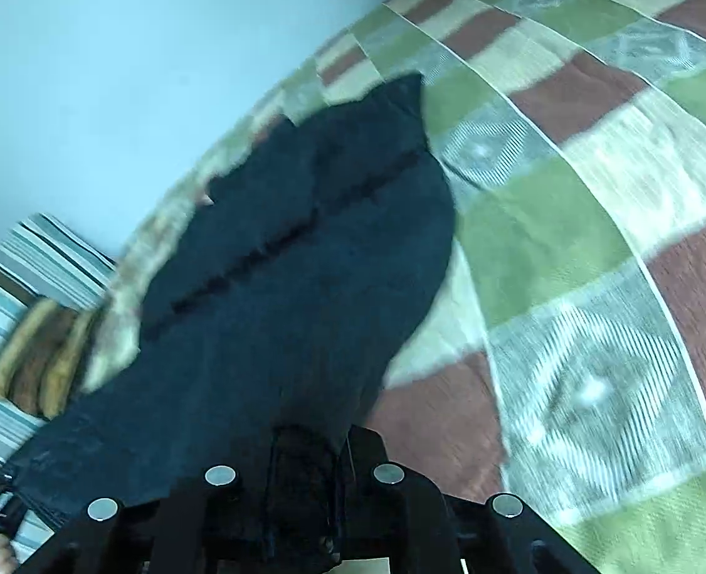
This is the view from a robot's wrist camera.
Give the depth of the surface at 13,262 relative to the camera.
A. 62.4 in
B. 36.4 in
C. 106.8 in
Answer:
B
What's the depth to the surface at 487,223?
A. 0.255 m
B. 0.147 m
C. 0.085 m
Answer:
A
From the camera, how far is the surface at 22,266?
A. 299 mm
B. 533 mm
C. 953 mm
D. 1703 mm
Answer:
C
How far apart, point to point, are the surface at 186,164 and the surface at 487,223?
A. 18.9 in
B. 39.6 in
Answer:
B
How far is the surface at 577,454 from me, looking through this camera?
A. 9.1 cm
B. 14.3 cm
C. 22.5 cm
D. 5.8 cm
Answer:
B
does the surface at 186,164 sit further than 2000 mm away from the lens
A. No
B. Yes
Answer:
A
